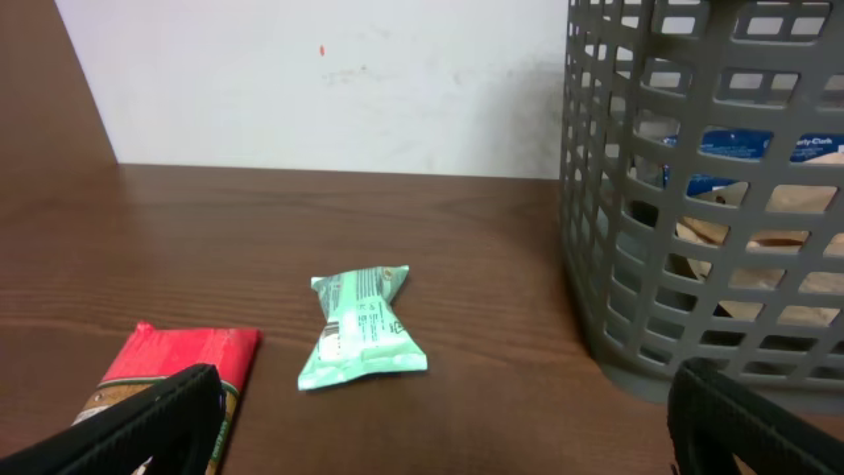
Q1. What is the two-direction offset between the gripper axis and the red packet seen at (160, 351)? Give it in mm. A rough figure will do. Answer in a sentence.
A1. In the gripper's frame, pointing the fingers straight at the red packet seen at (160, 351) calls for a shift of 185 mm to the left and 130 mm down.

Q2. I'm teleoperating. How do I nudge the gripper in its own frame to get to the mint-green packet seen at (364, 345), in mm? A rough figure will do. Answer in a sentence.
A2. The TCP reaches the mint-green packet seen at (364, 345) after a tool-frame translation of 41 mm to the left, 125 mm down and 164 mm forward.

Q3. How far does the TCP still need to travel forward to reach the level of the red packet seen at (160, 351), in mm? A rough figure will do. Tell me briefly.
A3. The red packet seen at (160, 351): 161 mm.

